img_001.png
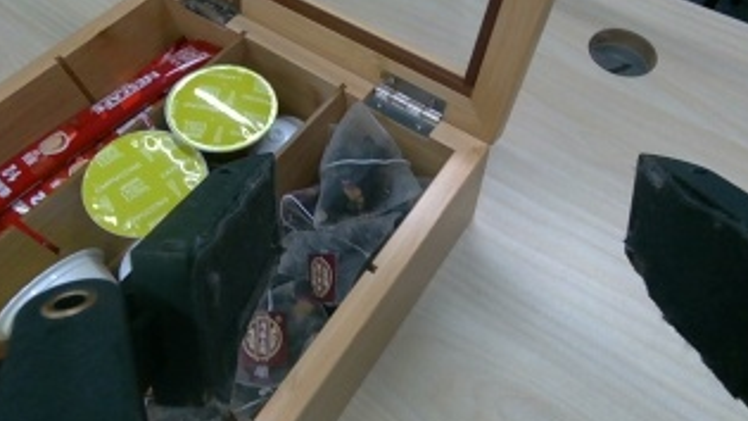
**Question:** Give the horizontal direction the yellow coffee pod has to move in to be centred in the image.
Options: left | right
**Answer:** right

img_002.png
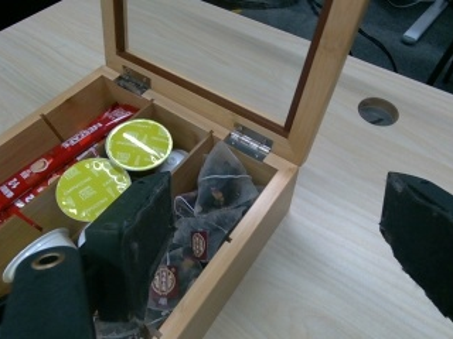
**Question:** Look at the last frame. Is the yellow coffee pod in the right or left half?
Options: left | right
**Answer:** left

